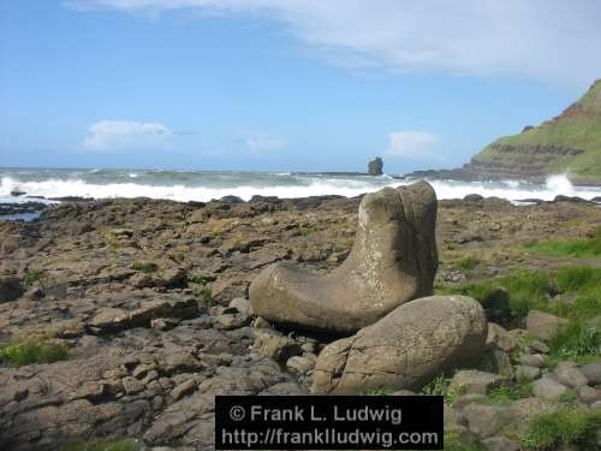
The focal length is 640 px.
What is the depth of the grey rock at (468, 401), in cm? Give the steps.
Endpoints: (452, 406), (485, 395)
Actual size ≈ 33.1 cm
Size in pixels = √((485 - 452)² + (406 - 395)²) = 35 px
Distance = focal length × actual size / size in pixels = 640 × 33.1 / 35 = 605.3 cm
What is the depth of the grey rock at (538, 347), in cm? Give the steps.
Endpoints: (529, 344), (549, 351)
Actual size ≈ 26.1 cm
Size in pixels = √((549 - 529)² + (351 - 344)²) = 21 px
Distance = focal length × actual size / size in pixels = 640 × 26.1 / 21 = 795.4 cm
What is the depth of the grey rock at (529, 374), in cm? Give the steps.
Endpoints: (514, 373), (541, 372)
Actual size ≈ 28.3 cm
Size in pixels = √((541 - 514)² + (373 - 372)²) = 27 px
Distance = focal length × actual size / size in pixels = 640 × 28.3 / 27 = 670.8 cm
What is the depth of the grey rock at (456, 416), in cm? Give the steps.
Endpoints: (447, 403), (447, 429)
Actual size ≈ 23.2 cm
Size in pixels = 429 - 403 = 26 px
Distance = focal length × actual size / size in pixels = 640 × 23.2 / 26 = 571.1 cm
